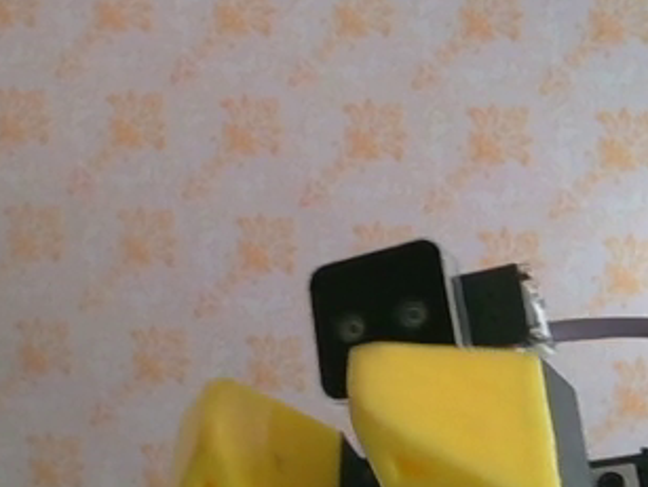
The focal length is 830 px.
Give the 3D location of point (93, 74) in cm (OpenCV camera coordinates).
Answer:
(-18.3, -13.4, 65.1)

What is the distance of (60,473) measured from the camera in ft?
2.138

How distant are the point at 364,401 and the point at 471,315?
111 millimetres

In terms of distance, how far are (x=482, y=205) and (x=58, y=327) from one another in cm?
34.8

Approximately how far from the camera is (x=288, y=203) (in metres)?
0.651

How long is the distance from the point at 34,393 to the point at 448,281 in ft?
1.678

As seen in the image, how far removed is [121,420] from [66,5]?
33.5 cm

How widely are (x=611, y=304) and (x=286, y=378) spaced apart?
253 mm

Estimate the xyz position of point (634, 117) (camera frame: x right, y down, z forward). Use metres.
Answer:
(0.229, -0.093, 0.645)

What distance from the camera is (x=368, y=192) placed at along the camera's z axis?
2.134ft

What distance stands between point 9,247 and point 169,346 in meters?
0.154

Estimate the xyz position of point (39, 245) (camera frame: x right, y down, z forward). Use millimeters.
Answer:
(-230, 2, 652)

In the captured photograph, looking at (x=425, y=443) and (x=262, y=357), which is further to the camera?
(x=262, y=357)

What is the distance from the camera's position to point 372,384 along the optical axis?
0.434ft

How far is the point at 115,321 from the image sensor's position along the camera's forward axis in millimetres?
652

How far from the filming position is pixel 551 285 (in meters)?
0.649

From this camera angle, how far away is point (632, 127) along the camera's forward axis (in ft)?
2.119

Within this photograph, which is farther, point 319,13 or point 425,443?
point 319,13

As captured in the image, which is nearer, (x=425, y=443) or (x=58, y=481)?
(x=425, y=443)

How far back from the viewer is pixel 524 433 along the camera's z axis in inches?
5.31

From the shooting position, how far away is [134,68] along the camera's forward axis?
65.1 cm
